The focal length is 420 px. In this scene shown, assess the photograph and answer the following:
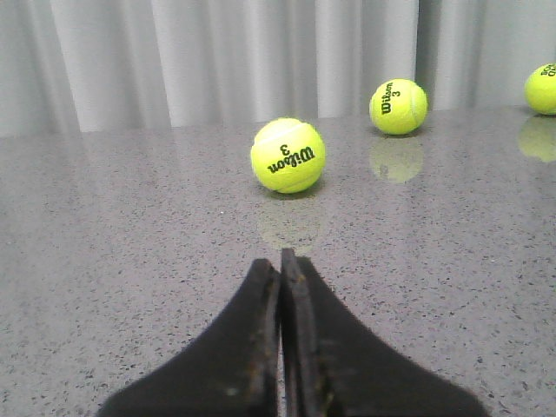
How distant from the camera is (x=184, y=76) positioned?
0.644 meters

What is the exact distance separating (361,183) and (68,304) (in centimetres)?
26.3

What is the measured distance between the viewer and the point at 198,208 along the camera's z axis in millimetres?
387

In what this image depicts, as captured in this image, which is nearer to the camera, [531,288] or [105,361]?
[105,361]

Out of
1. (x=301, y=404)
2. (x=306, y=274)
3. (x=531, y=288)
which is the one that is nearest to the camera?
(x=301, y=404)

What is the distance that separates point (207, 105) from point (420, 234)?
45.5 cm

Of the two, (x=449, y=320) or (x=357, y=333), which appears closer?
(x=357, y=333)

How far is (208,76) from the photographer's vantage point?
25.87 inches

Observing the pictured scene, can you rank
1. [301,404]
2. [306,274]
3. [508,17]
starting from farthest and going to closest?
[508,17] > [306,274] > [301,404]

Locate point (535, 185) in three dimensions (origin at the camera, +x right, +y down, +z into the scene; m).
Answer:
(0.218, -0.003, 0.364)

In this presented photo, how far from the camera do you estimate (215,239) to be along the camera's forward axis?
0.331 m

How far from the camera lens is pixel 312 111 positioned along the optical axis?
66.8 cm

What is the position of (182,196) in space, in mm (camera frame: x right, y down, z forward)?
(-94, 7, 417)

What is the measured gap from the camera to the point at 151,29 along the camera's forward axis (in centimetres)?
61.7

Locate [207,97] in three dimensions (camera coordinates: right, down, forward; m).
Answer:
(-0.112, -0.143, 0.668)

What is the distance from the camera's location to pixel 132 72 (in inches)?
26.10

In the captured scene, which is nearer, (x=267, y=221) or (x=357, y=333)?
(x=357, y=333)

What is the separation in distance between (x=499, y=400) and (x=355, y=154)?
332mm

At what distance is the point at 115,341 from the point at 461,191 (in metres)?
0.292

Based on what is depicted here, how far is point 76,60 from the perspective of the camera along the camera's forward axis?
62.5cm

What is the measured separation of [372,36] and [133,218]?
1.458 feet

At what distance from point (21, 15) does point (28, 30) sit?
23mm

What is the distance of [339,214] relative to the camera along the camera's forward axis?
352mm
